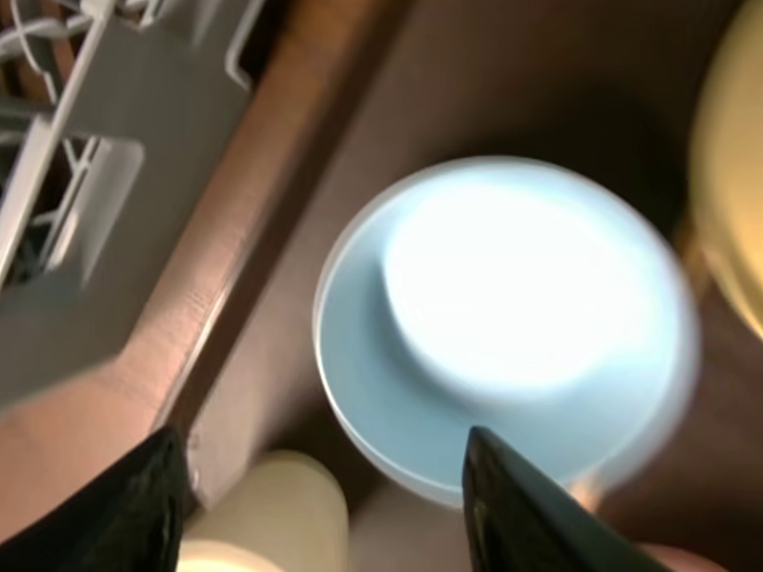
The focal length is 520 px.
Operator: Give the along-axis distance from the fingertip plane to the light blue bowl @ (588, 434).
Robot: 76 mm.
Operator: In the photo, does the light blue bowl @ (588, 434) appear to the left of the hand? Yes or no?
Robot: No.
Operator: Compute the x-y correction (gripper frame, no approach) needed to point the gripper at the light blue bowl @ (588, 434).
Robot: Right 97 mm and down 57 mm.
